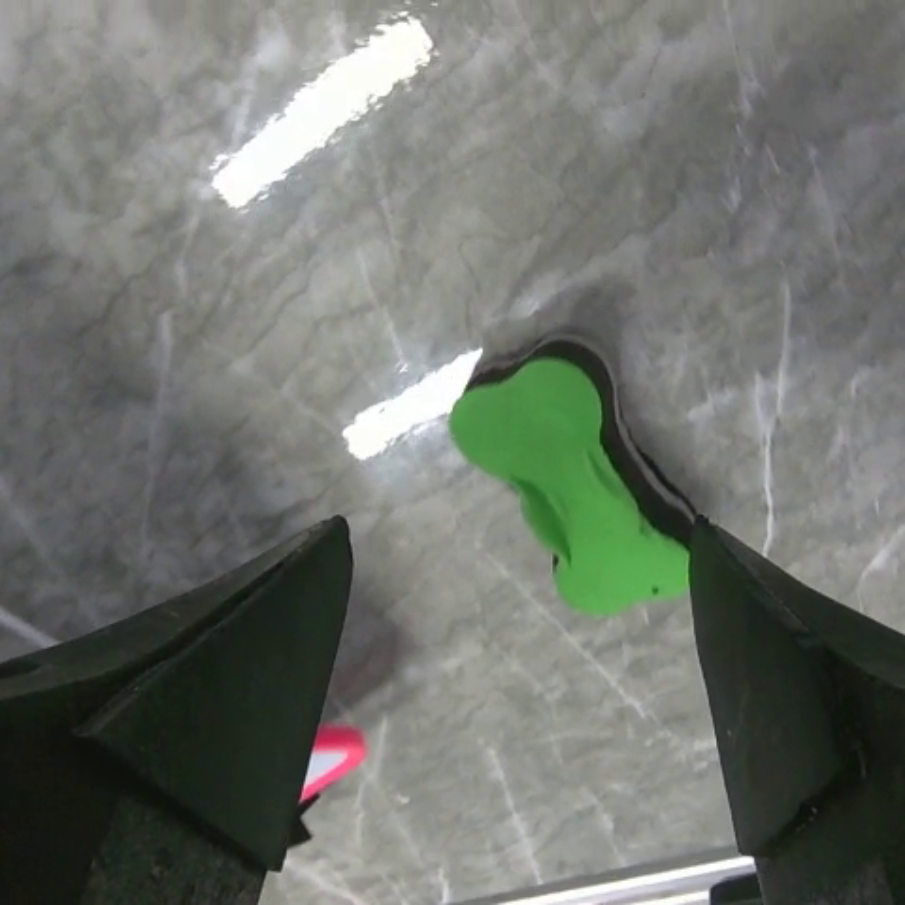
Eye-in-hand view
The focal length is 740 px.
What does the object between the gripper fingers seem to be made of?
It seems to be made of a soft foam or sponge-like material.
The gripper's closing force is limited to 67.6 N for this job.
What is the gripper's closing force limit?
67.6 N
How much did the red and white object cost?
Can't tell from the photo.
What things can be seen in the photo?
Two dark gripper fingers, a green bone-shaped block, a partly hidden red and white object, a metallic strip and a grey marbled surface.
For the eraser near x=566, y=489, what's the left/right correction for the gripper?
right: 11 millimeters
